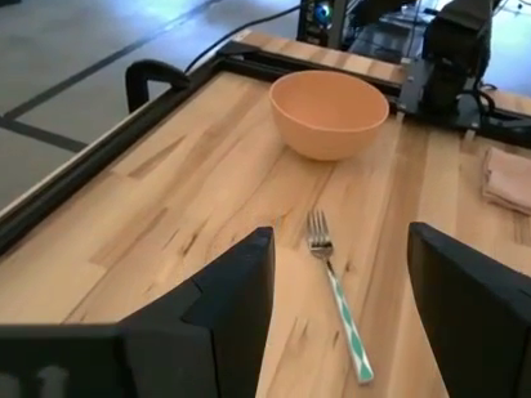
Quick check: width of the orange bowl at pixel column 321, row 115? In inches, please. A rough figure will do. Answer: 6 inches
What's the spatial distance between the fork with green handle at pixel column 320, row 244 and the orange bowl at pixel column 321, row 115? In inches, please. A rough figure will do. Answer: 9 inches
